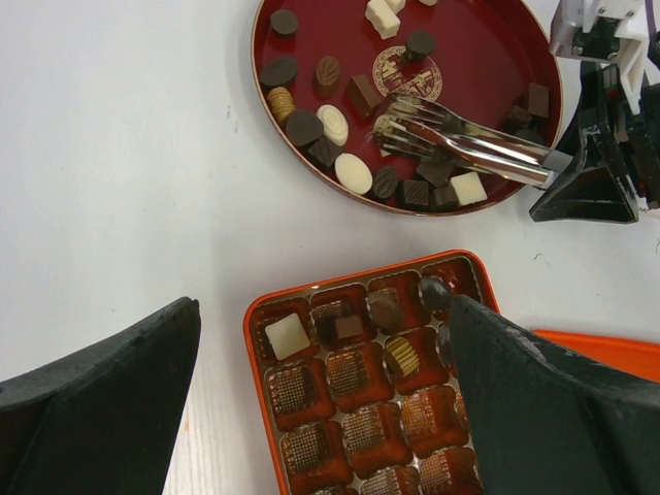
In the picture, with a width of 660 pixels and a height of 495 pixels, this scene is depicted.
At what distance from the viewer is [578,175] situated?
32.5 centimetres

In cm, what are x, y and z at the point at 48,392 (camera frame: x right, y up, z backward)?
(-4.6, -2.4, -7.3)

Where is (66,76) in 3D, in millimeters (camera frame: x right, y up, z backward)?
(-224, 145, -375)

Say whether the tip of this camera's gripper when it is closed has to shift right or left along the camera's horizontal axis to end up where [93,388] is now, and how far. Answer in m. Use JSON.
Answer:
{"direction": "left", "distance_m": 0.040}

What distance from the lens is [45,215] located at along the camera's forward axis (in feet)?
1.126

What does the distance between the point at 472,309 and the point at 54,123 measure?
1.236 ft

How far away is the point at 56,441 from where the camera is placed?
0.069m

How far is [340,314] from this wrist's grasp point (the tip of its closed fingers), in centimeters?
18.9

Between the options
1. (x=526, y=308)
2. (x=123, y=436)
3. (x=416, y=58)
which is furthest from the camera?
(x=416, y=58)

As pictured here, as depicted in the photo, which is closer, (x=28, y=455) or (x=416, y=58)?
(x=28, y=455)

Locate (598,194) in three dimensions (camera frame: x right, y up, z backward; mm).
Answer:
(202, 40, -334)

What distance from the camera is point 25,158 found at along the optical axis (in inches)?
13.84

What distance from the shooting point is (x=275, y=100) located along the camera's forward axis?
0.387 meters

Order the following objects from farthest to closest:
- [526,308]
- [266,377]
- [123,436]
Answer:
1. [526,308]
2. [266,377]
3. [123,436]

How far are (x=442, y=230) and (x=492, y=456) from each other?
306mm

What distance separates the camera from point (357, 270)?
37.7cm

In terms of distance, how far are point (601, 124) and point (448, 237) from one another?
154 mm

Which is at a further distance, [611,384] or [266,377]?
[266,377]

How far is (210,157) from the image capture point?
0.380 meters

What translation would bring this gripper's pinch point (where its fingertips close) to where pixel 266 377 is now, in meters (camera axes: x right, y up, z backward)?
(-0.044, -0.076, -0.176)

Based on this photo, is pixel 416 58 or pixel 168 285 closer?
pixel 168 285

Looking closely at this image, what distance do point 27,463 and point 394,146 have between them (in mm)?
368

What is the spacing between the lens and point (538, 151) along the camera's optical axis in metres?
0.364

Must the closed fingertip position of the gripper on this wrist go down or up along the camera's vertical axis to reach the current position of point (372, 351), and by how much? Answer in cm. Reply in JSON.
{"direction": "down", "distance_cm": 6.0}

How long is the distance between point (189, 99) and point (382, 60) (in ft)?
0.615

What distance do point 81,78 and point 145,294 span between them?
0.197 m

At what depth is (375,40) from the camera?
17.27 inches
